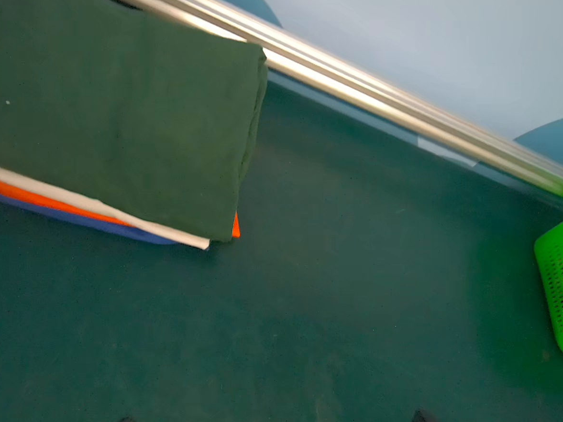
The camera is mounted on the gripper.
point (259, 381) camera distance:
31 cm
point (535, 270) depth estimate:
56 cm
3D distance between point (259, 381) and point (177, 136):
24 cm
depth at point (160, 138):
30 cm
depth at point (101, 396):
26 cm
